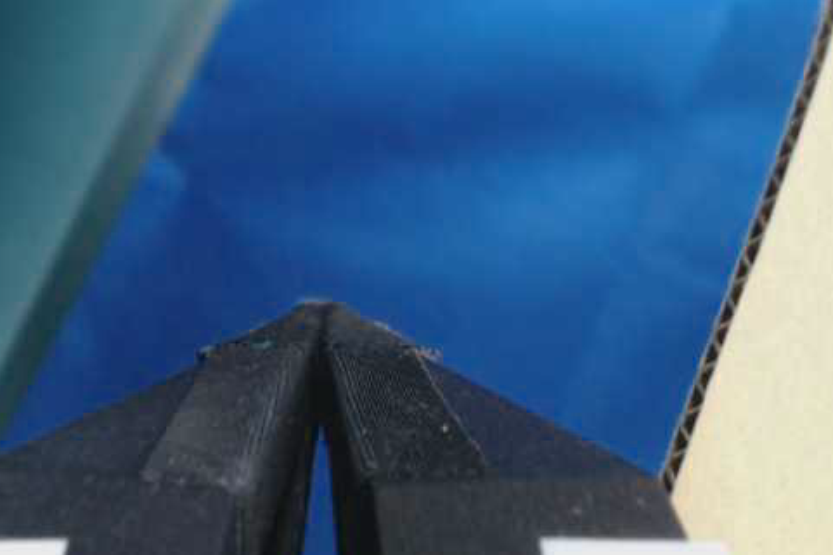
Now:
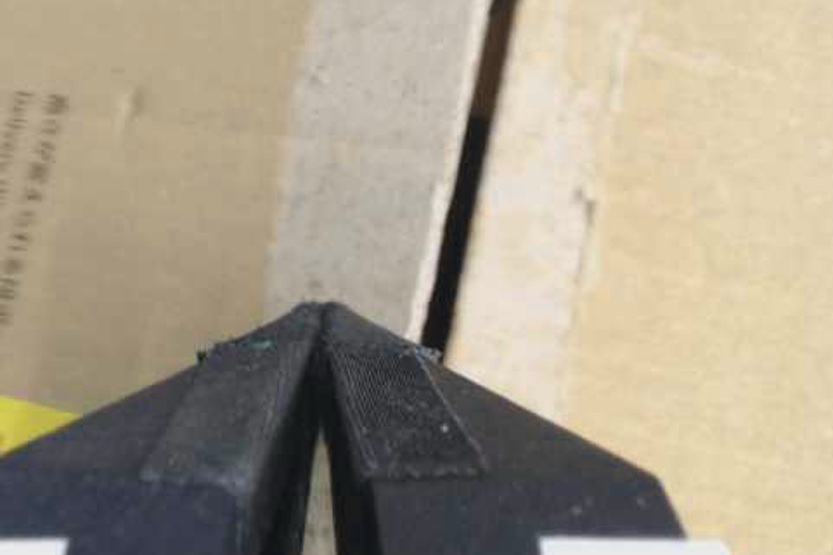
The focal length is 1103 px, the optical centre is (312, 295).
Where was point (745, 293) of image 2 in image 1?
out of view
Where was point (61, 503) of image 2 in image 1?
on the gripper
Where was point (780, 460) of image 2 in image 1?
out of view
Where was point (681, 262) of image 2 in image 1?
out of view
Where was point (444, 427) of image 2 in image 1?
on the gripper
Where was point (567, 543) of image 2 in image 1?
on the gripper
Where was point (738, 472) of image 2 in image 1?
out of view
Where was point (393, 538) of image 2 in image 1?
on the gripper
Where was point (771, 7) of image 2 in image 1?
out of view
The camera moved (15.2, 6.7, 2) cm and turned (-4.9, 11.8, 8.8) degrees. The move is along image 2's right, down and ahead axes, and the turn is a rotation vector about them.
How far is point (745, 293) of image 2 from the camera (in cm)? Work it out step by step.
Same point in image 1: out of view, so can't triangulate
Depth ≈ 21.5 cm
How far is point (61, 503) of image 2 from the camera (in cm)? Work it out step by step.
Same point in image 1: it moves with the camera, so can't triangulate
Depth ≈ 7.6 cm
